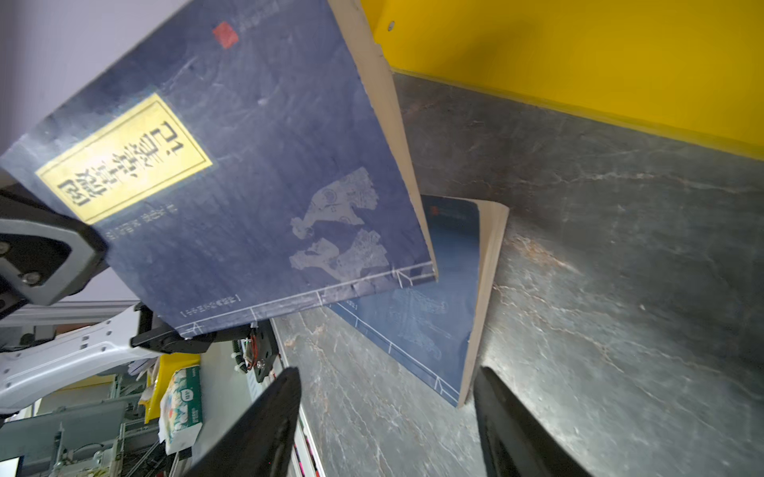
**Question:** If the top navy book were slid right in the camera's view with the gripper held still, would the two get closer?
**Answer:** Yes

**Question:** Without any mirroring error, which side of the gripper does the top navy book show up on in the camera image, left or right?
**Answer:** Left

